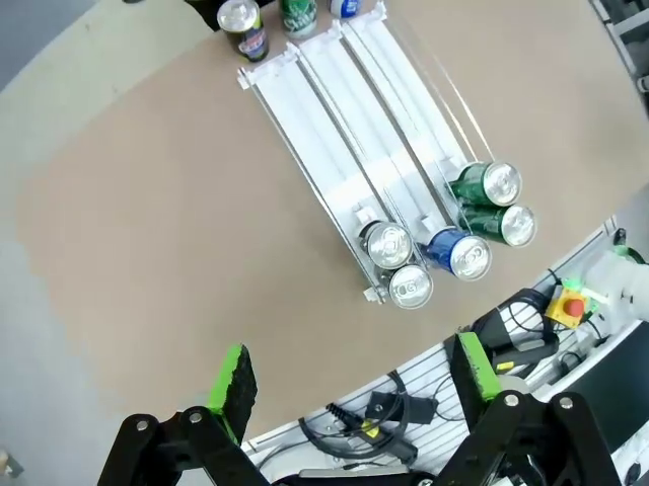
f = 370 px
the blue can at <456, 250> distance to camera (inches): 15.4
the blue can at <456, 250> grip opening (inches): 1.9
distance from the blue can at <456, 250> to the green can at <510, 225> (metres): 0.075
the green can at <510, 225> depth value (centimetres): 39.0
